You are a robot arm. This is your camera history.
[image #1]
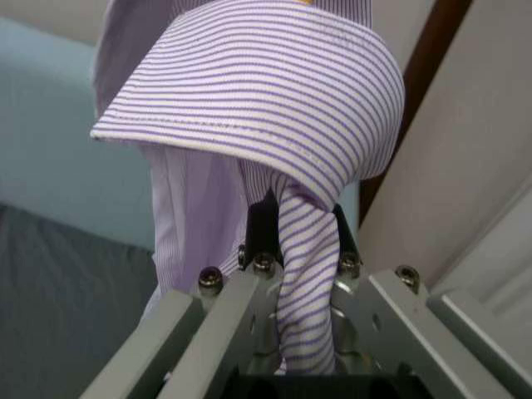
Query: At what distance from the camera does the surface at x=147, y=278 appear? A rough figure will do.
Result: Approximately 76 centimeters
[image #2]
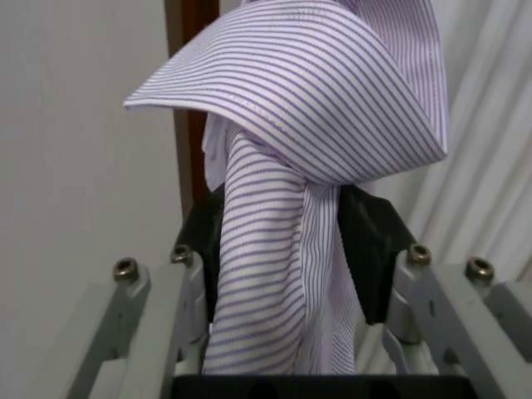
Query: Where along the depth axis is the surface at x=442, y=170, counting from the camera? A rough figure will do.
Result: Approximately 41 centimeters
